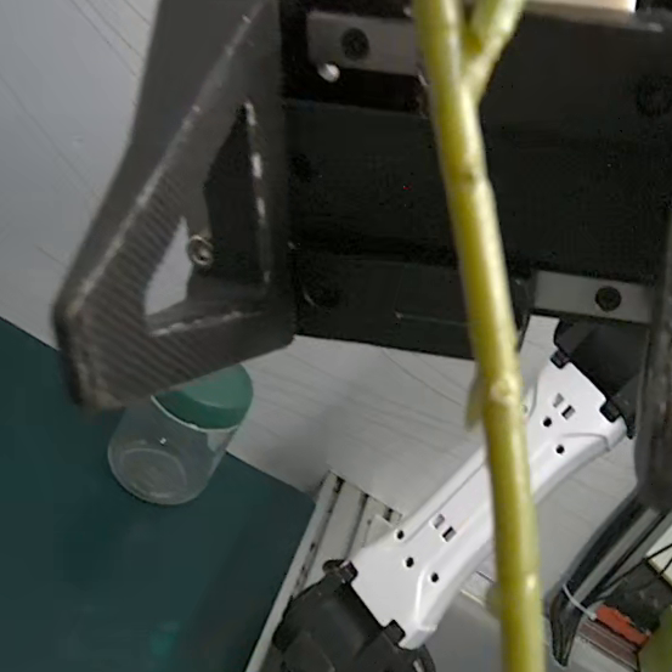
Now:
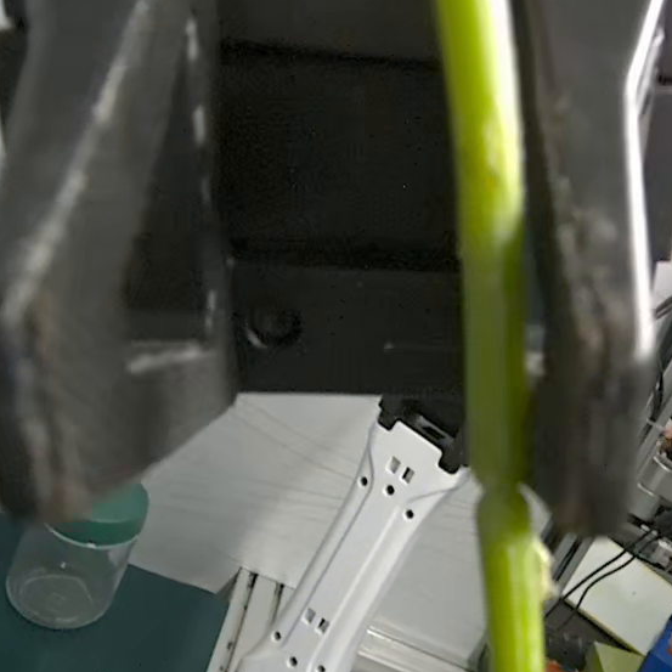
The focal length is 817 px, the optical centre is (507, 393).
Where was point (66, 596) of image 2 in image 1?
[162, 472]
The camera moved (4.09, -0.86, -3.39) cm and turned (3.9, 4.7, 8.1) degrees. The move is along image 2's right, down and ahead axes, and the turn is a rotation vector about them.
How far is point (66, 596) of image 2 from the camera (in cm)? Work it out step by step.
Same point in image 1: (162, 472)
Lens distortion: small, but non-square pixels can throw off triangulation
Depth by eye ~ 65.5 cm
